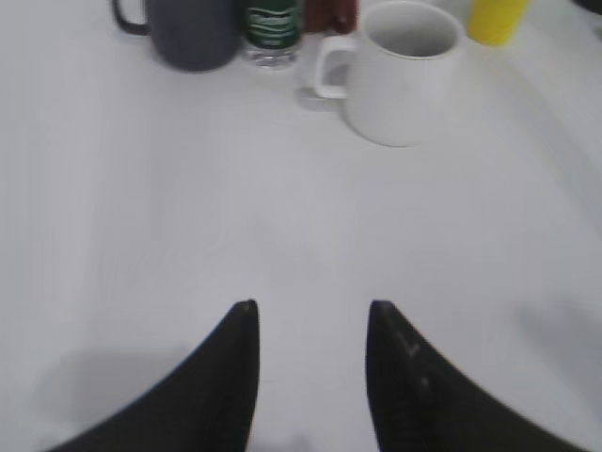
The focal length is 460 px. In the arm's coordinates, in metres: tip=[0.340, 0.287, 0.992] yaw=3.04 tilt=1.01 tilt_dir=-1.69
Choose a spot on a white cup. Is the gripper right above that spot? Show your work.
White cup: pixel (401, 71)
Where the gripper would land: below the picture
Gap right in the picture ~ 0.073 m
Gap up in the picture ~ 0.244 m
Picture right, in the arm's axes = (cos(yaw), sin(yaw)) = (cos(3.04), sin(3.04)) = (-0.995, 0.101)
Picture up, in the arm's axes = (-sin(yaw), cos(yaw)) = (-0.101, -0.995)
Move = gap right * picture right + gap up * picture up = 0.073 * (-0.995, 0.101) + 0.244 * (-0.101, -0.995) = (-0.097, -0.235) m
Goal = tip + move = (0.340, 0.287) + (-0.097, -0.235) = (0.243, 0.052) m
Distance to move = sqrt((-0.097)**2 + (-0.235)**2) = 0.254 m
Lined up (within 0.02 m)? 0.254 >= 0.02, so no
